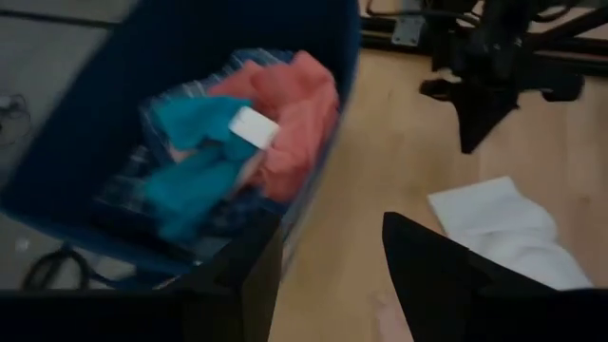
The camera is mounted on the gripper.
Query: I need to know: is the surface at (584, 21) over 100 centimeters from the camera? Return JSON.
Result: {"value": false}
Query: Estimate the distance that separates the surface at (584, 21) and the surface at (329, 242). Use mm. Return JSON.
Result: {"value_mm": 563}
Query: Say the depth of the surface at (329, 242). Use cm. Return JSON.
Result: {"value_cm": 48.2}
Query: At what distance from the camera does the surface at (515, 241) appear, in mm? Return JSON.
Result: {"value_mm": 429}
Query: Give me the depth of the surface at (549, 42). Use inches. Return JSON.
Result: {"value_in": 22.0}
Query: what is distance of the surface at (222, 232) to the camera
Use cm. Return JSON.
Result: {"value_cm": 35.2}
